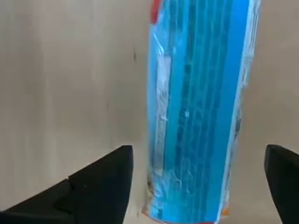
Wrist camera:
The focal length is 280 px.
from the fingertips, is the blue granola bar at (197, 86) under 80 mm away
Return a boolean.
True

